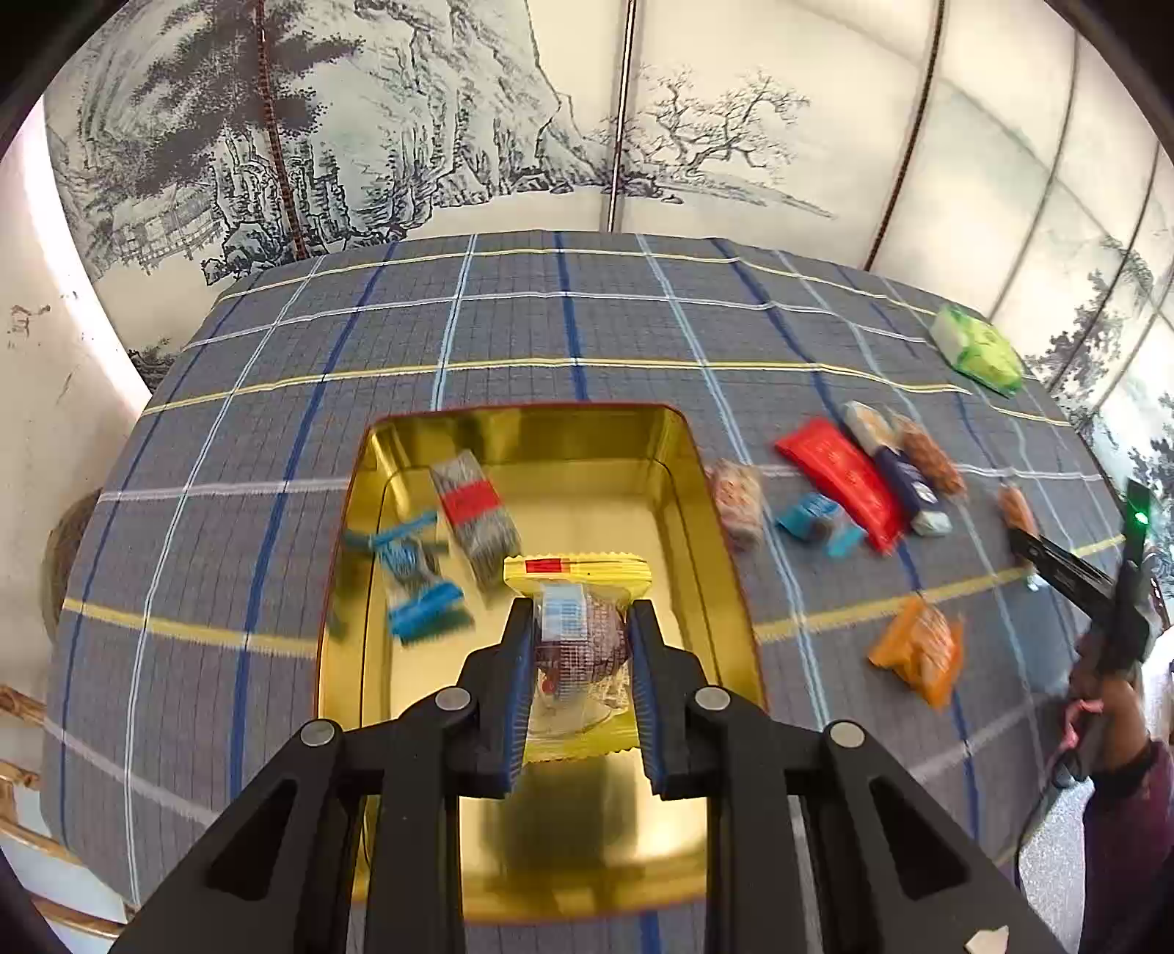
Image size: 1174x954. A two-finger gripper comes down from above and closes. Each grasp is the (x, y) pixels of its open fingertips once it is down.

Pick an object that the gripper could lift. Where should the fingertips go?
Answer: [[780, 495], [856, 567]]

